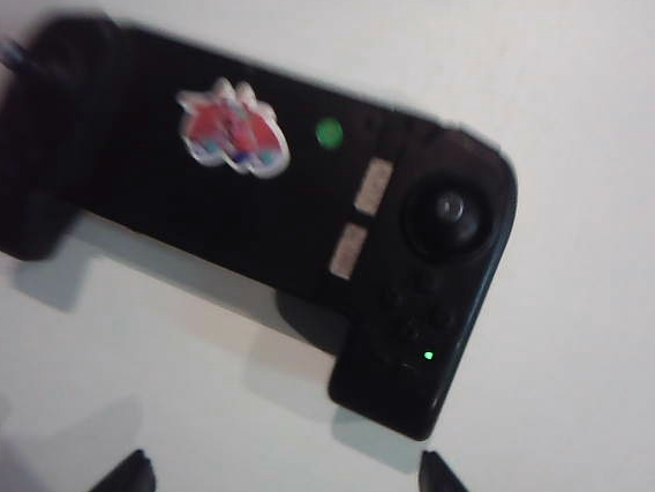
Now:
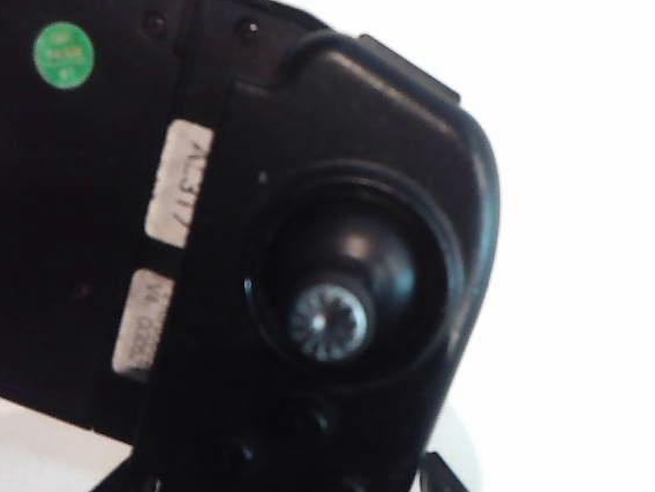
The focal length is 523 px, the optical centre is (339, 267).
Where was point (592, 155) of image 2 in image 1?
[574, 186]
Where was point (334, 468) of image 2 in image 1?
[437, 289]
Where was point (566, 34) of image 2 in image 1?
[561, 127]
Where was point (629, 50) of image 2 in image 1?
[592, 136]
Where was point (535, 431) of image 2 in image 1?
[542, 350]
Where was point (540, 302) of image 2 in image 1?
[546, 266]
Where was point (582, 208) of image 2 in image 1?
[570, 214]
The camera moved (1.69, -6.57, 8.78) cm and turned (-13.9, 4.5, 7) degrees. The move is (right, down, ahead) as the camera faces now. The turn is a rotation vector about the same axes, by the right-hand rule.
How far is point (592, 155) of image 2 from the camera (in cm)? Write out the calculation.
In image 1: (574, 186)
Lens distortion: small
With the camera's turn undone = (574, 186) rotated by (13.9, -4.5, -7) degrees = (522, 26)
Parallax in y = 26 - 155 = -129 px
Pixels from centre = 26 - 267 = -241 px
Depth = (focal length * move down - pixels from centre * move ahead) / parallax = (523 * (-6.57) - (-241) * 8.78) / (-129) = (-3436.11 - (-2115.98)) / (-129) = -1320.13 / (-129) = 10.2 cm
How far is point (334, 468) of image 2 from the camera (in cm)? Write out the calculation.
In image 1: (437, 289)
Lens distortion: small
With the camera's turn undone = (437, 289) rotated by (13.9, -4.5, -7) degrees = (391, 152)
Parallax in y = 152 - 468 = -316 px
Pixels from centre = 152 - 267 = -115 px
Depth = (focal length * move down - pixels from centre * move ahead) / parallax = (523 * (-6.57) - (-115) * 8.78) / (-316) = (-3436.11 - (-1009.7)) / (-316) = -2426.41 / (-316) = 7.7 cm
